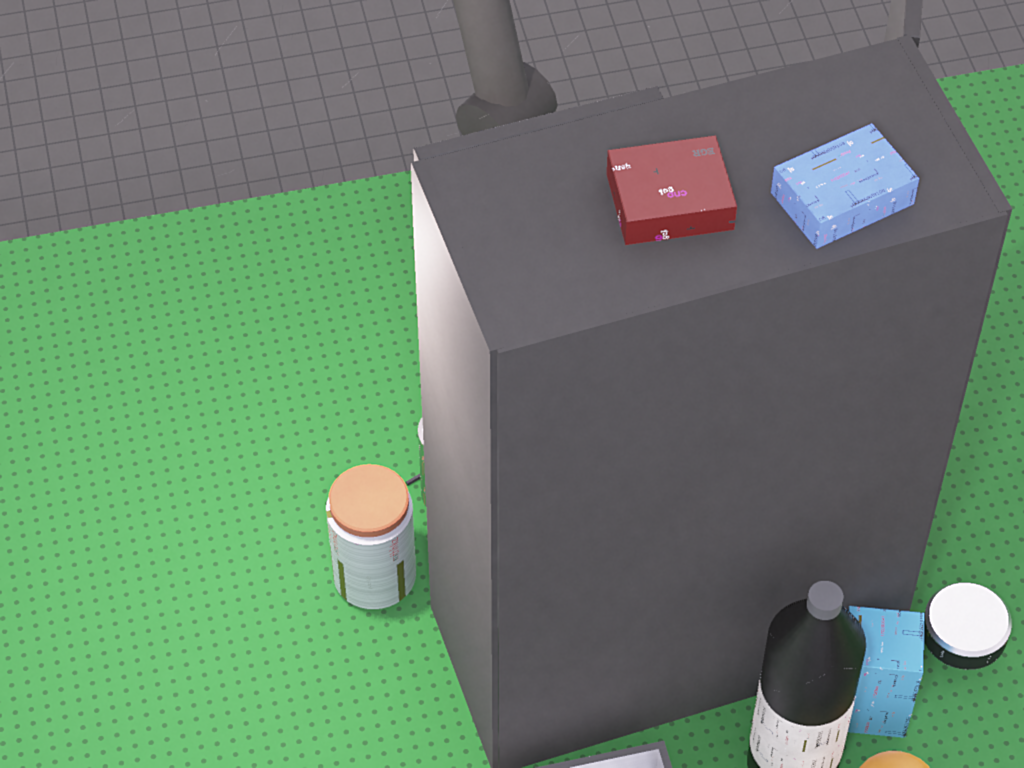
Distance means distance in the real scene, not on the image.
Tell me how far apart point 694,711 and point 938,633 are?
25.2 centimetres

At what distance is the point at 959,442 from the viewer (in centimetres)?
266.5

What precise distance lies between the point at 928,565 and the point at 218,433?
748 mm

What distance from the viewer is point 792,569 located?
90.83 inches

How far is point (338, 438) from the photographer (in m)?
2.67

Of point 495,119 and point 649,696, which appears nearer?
point 649,696

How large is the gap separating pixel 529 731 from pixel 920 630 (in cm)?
37.9

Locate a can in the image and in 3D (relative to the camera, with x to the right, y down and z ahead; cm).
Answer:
[966, 625], at (44.6, 23.7, 249.6)

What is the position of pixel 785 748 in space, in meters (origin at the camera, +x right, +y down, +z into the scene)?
(0.252, 0.335, 2.340)

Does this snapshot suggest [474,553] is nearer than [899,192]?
No

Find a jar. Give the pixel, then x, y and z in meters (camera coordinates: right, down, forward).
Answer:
[371, 536], at (-0.135, 0.146, 2.435)

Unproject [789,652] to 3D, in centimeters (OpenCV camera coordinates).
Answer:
(24.4, 23.6, 223.2)

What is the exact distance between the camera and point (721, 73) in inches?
159.73

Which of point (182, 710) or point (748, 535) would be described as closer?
point (748, 535)

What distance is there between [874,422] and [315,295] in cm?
82.6

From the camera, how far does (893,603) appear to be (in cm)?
242.9

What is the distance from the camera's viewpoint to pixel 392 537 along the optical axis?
8.018 ft

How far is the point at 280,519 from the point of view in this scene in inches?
102.64

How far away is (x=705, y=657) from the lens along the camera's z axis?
2.39m
